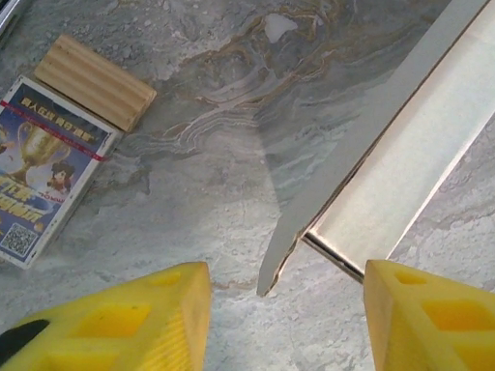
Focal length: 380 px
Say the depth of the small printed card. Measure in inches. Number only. 8.0
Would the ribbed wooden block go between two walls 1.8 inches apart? yes
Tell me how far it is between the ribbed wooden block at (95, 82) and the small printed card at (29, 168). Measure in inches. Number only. 2.3
